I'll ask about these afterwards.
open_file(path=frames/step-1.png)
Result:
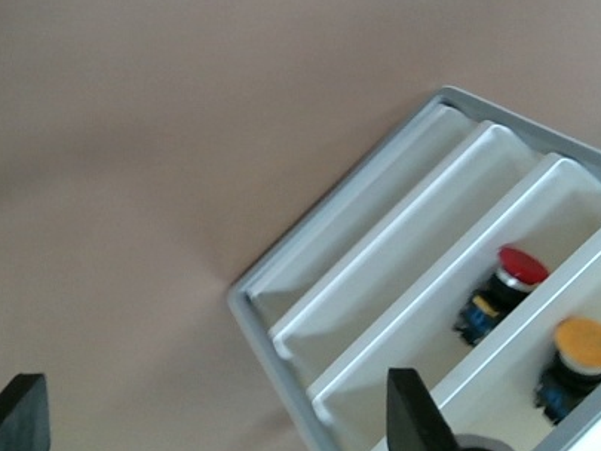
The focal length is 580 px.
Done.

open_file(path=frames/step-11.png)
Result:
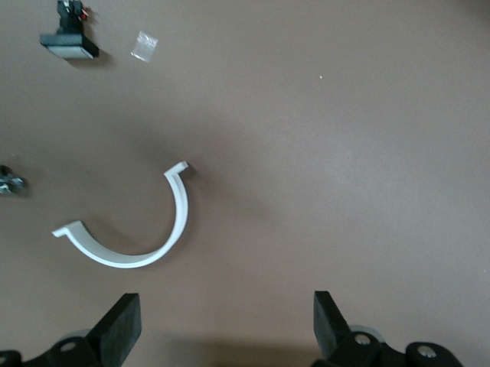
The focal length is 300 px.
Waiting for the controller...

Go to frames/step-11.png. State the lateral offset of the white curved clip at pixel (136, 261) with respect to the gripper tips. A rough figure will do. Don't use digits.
one hundred thirty-four millimetres to the left
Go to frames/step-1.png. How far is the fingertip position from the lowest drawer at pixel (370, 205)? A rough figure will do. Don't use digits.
three hundred seventy-three millimetres
